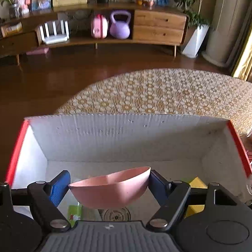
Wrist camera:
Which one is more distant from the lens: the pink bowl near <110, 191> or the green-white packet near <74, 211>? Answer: the green-white packet
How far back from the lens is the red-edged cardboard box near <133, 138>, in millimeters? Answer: approximately 230mm
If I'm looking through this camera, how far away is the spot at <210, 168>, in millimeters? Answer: approximately 253mm
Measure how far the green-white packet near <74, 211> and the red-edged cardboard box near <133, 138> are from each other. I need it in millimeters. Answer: approximately 128mm
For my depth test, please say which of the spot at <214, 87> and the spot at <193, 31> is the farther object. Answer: the spot at <193, 31>
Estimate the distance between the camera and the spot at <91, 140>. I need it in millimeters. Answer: approximately 227mm
